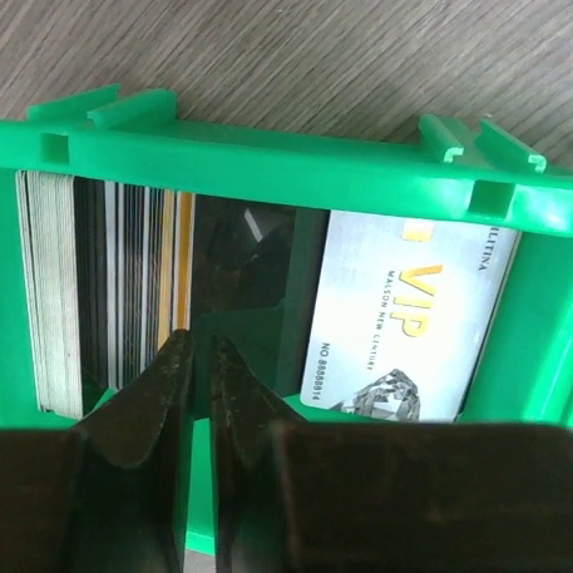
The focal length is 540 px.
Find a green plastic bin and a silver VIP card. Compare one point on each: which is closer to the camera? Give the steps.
Green plastic bin: pixel (468, 177), depth ~ 10.0 cm
Silver VIP card: pixel (413, 272), depth ~ 17.1 cm
Comparison: 10.0 < 17.1
Closer to the camera: green plastic bin
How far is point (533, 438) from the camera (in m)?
0.034
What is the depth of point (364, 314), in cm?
18.0
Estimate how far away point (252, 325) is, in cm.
18.1
